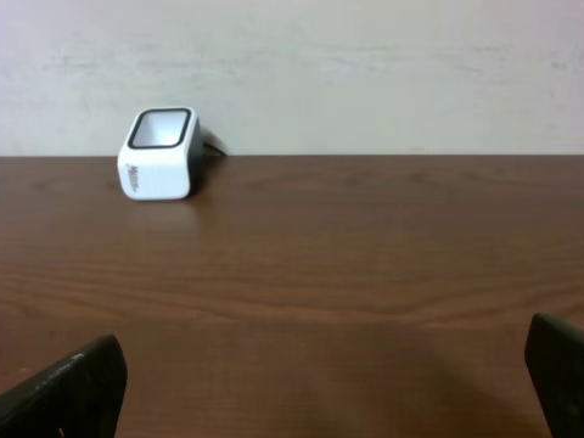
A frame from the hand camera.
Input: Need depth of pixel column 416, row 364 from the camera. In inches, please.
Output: It's about 11.0 in away.
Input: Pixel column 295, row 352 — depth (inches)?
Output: Estimated at 11.7 in.
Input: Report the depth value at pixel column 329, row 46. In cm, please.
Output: Pixel column 329, row 46 sits about 52.3 cm away.
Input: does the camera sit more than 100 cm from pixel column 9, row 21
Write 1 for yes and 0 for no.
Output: 0
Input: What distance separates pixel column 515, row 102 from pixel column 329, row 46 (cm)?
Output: It's about 26.8 cm.
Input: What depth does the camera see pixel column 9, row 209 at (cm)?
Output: The depth is 51.0 cm.
